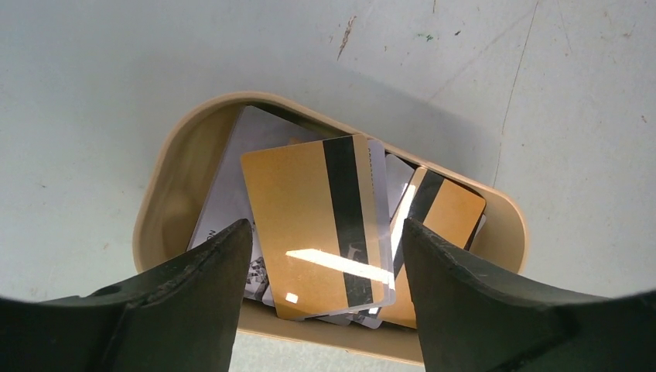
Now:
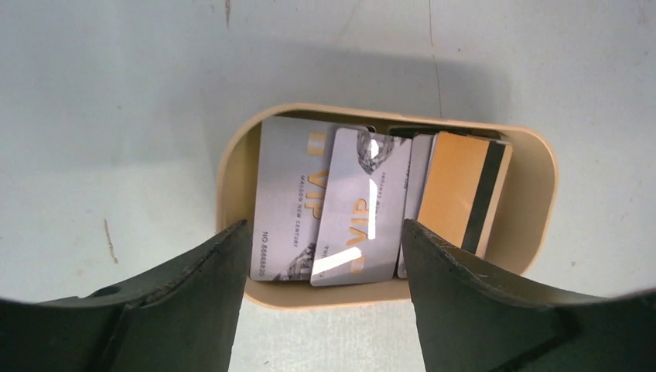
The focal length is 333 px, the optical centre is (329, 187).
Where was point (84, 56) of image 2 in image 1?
[201, 42]
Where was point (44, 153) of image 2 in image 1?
[125, 117]
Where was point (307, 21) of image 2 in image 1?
[406, 77]
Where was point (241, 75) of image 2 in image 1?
[334, 105]
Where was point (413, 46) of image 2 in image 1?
[487, 128]
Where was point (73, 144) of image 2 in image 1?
[156, 117]
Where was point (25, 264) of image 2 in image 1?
[57, 221]
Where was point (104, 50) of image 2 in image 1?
[222, 42]
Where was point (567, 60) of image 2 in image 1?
[607, 182]
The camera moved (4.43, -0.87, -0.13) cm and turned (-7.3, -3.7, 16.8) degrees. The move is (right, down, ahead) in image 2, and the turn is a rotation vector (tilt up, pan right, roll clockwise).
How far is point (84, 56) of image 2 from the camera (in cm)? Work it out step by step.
Match in image 1: (201, 42)
Lens distortion: small
Corrected for the turn = (201, 42) rotated by (7.3, 3.7, -16.8) degrees = (175, 37)
Parallax in x = 175 - 84 = 91 px
Pixels from centre = 175 - 329 = -154 px
Depth = (focal length * move right - pixels from centre * move ahead) / parallax = (333 * 4.43 - (-154) * (-0.13)) / 91 = (1475.19 - 20.02) / 91 = 1455.17 / 91 = 16.0 cm
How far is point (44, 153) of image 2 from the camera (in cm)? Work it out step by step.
Match in image 1: (125, 117)
Lens distortion: small
Corrected for the turn = (125, 117) rotated by (7.3, 3.7, -16.8) degrees = (132, 134)
Parallax in x = 132 - 44 = 88 px
Pixels from centre = 132 - 329 = -197 px
Depth = (focal length * move right - pixels from centre * move ahead) / parallax = (333 * 4.43 - (-197) * (-0.13)) / 88 = (1475.19 - 25.61) / 88 = 1449.58 / 88 = 16.5 cm
